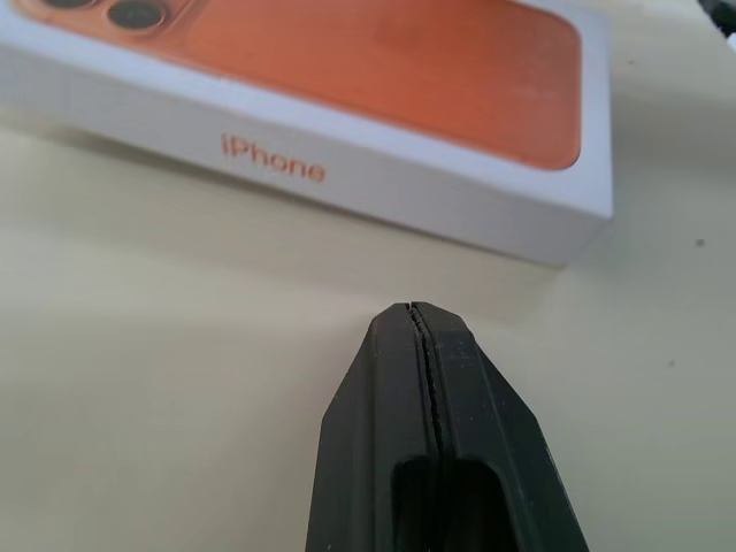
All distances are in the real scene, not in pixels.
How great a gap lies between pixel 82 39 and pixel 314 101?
0.175 ft

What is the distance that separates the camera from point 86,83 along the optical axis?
0.325 feet

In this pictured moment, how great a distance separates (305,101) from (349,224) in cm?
3.2

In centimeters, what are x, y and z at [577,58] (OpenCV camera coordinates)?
(6.3, -6.6, 13.4)

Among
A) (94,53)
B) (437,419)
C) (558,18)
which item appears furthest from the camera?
(558,18)

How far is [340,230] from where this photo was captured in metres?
0.12

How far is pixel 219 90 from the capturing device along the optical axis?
0.10 metres

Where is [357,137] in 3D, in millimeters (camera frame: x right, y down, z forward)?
(-2, -31, 99)

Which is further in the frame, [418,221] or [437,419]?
[418,221]

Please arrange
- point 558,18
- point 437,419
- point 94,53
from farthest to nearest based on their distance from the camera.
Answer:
point 558,18, point 94,53, point 437,419

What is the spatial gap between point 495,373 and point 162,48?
100 mm

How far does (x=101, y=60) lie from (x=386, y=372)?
0.09 m

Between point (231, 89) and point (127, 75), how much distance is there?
22mm

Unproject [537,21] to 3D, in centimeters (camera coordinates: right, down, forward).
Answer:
(5.3, -8.0, 13.9)

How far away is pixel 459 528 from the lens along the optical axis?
2.39 inches

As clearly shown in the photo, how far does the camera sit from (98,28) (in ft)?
0.34

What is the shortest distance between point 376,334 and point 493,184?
48 millimetres

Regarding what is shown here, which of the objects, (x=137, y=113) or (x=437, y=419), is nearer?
(x=437, y=419)

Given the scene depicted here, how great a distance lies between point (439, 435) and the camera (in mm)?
61

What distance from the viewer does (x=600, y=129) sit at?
119 millimetres

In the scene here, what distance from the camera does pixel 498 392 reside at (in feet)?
0.22

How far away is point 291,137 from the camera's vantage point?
10.0 centimetres
